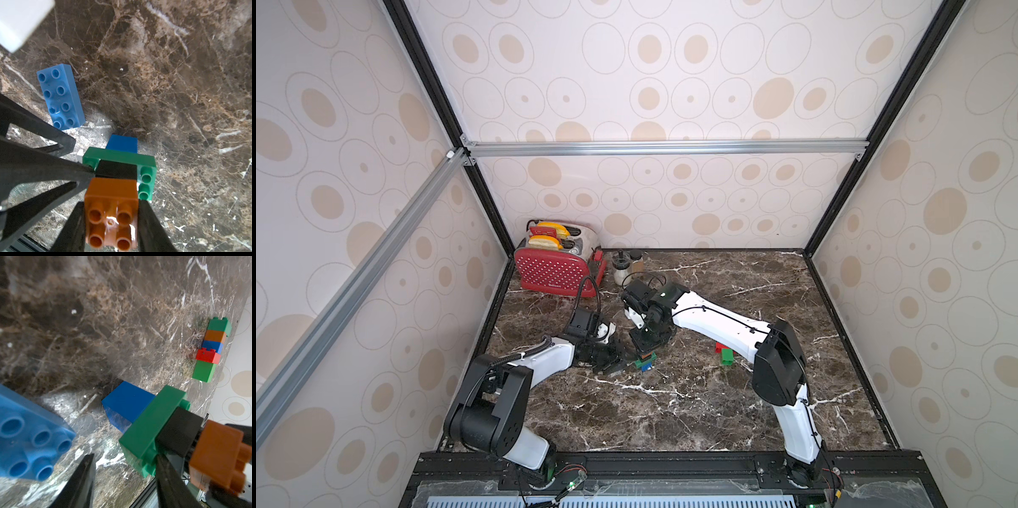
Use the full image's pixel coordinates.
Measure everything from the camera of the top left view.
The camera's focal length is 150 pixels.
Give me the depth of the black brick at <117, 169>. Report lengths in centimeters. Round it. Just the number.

11

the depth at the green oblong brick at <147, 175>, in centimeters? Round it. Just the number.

13

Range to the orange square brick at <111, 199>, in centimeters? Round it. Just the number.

8

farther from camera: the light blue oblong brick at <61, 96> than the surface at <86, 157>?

Yes.

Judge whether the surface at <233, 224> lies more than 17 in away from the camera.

No.

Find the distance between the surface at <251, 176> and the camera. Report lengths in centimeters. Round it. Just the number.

18

